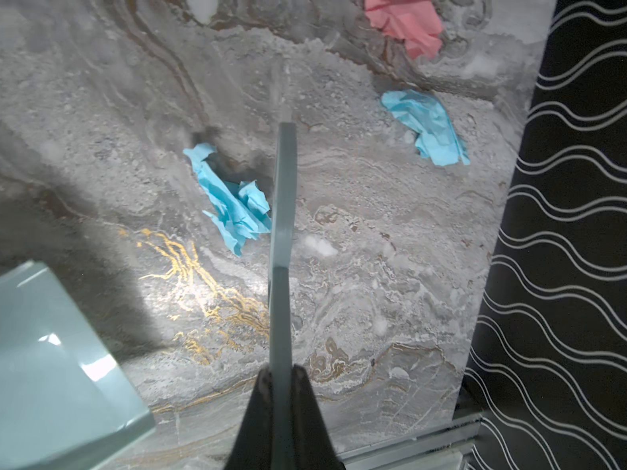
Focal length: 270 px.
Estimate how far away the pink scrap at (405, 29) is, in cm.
18.7
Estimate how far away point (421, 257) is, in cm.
26.3
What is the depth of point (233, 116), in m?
0.187
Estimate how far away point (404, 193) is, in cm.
23.9
